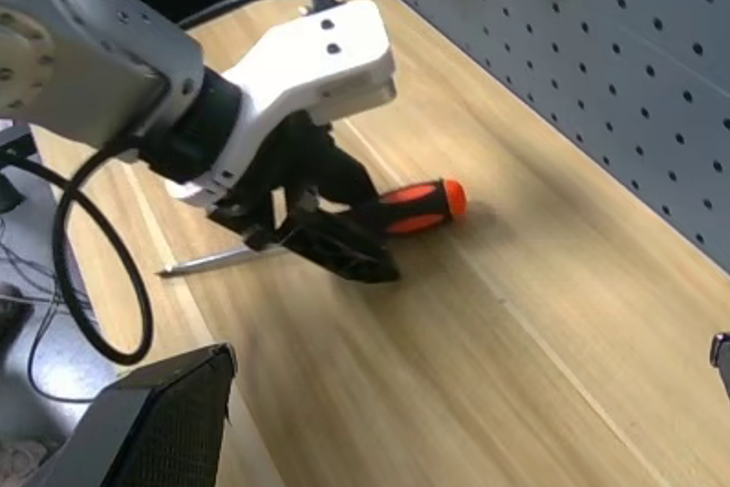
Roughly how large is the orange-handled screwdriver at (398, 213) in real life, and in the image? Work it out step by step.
Actual span ≈ 6.0 cm
Endpoints: (361, 225), (464, 192)
Span in the image = √((464 - 361)² + (225 - 192)²) = 108 px
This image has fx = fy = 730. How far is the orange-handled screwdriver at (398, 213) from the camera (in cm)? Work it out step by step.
Distance = focal length · actual span / span in the image = 730 · 6.0 / 108 = 40.6 cm
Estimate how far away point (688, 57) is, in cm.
30.1
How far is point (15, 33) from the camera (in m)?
0.238
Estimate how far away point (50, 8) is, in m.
0.246
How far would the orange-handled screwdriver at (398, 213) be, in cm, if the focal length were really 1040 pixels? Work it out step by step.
Distance = focal length · actual span / span in the image = 1040 · 6.0 / 108 = 57.8 cm
